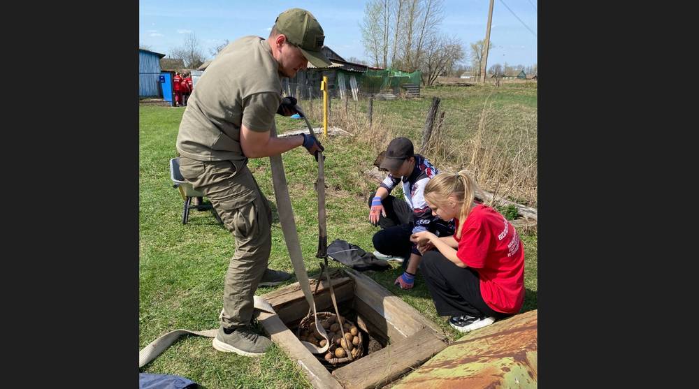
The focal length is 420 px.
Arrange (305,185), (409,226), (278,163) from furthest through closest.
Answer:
(305,185), (409,226), (278,163)

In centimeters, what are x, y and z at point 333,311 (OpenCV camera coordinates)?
(-13, 94, 335)

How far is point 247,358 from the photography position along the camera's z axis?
8.38ft

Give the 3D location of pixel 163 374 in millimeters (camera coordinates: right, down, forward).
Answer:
(-1014, 986, 2285)

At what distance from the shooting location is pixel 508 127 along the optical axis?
25.7ft

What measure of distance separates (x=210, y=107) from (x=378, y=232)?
2.10m

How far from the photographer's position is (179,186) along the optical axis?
4.86 meters

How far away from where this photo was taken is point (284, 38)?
213 centimetres

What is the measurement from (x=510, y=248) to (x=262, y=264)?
1.53 m

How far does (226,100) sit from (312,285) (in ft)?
5.31

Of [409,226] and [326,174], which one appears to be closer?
[409,226]

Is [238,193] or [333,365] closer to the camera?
[238,193]

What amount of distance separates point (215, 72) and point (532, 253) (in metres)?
3.79

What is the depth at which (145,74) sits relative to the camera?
2416 centimetres

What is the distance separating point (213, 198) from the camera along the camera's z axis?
2.36 meters

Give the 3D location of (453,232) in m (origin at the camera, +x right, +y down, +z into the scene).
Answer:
(0.86, 0.31, 3.47)

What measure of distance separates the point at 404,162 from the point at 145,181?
193 inches

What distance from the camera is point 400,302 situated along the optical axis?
9.95ft

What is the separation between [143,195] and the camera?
19.3 ft

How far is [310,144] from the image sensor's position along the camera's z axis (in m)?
2.57

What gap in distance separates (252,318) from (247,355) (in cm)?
29

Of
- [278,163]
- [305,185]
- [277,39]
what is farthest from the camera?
[305,185]
